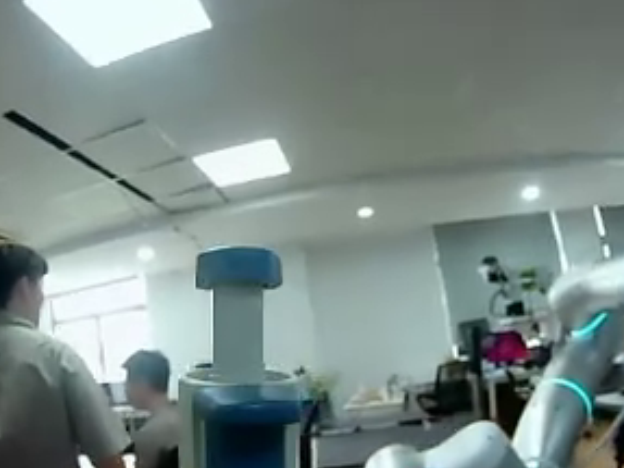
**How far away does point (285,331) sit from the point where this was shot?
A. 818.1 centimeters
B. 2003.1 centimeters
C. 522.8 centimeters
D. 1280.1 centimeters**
C

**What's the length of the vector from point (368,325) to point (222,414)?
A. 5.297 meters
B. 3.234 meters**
A

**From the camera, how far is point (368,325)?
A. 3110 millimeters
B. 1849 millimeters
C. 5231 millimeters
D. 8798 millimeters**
C

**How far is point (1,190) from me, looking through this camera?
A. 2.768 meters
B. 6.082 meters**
A

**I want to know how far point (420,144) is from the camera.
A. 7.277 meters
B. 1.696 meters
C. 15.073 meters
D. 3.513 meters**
D

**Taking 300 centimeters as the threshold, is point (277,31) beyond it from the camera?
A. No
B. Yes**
A

